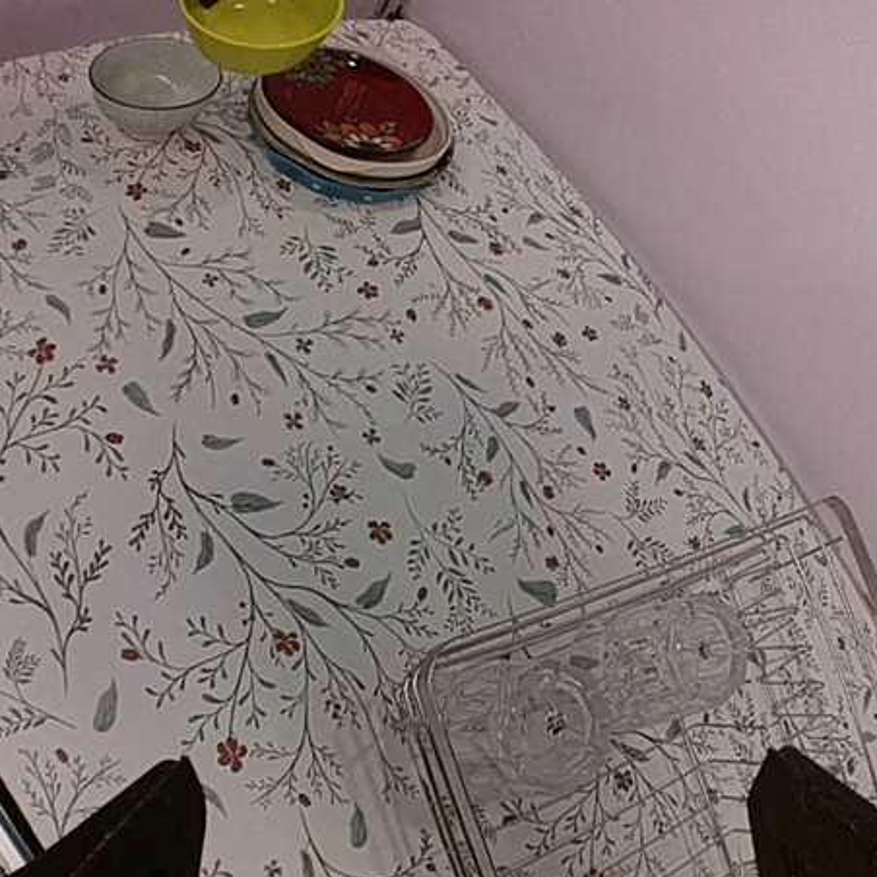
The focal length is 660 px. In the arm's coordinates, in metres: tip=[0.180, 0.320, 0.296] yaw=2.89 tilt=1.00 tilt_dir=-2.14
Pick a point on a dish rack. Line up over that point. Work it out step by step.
Dish rack: pixel (645, 848)
Spot straight below the gripper: (250, 782)
Gap right in the image ≈ 0.270 m
Gap up in the image ≈ -0.053 m
Image right, in the arm's axes = (cos(yaw), sin(yaw)) = (cos(2.89), sin(2.89)) = (-0.969, 0.249)
Image up, in the arm's axes = (-sin(yaw), cos(yaw)) = (-0.249, -0.969)
Move = gap right × image right + gap up × image up = 0.270 × (-0.969, 0.249) + (-0.053) × (-0.249, -0.969) = (-0.248, 0.119) m
Target = tip + move = (0.180, 0.320) + (-0.248, 0.119) = (-0.068, 0.439) m
Length of the move = √((-0.248)² + 0.119²) = 0.275 m
Already lined up (within 0.02 m)? 0.275 ≥ 0.02, so no
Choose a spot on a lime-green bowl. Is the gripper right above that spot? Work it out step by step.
Lime-green bowl: pixel (243, 49)
Spot straight below the gripper: (250, 782)
Gap right in the image ≈ -0.093 m
Gap up in the image ≈ 0.409 m
Image right, in the arm's axes = (cos(yaw), sin(yaw)) = (cos(2.89), sin(2.89)) = (-0.969, 0.249)
Image up, in the arm's axes = (-sin(yaw), cos(yaw)) = (-0.249, -0.969)
Move = gap right × image right + gap up × image up = -0.093 × (-0.969, 0.249) + 0.409 × (-0.249, -0.969) = (-0.012, -0.419) m
Target = tip + move = (0.180, 0.320) + (-0.012, -0.419) = (0.168, -0.099) m
Length of the move = √((-0.012)² + (-0.419)²) = 0.419 m
Lined up (within 0.02 m)? 0.419 ≥ 0.02, so no
